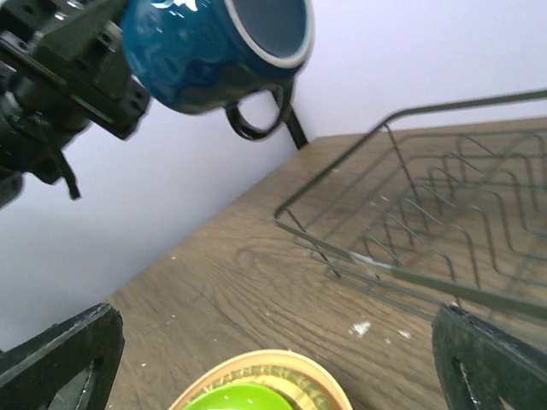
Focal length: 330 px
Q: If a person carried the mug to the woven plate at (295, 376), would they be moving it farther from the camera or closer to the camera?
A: Farther.
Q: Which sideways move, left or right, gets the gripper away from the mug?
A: Right.
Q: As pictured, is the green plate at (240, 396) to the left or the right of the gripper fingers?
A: Left.
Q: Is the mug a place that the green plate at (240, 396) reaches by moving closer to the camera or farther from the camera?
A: Closer.
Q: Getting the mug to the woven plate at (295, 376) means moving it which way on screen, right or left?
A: Right.
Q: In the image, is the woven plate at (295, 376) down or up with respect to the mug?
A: Down.
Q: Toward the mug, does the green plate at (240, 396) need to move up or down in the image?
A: Up.
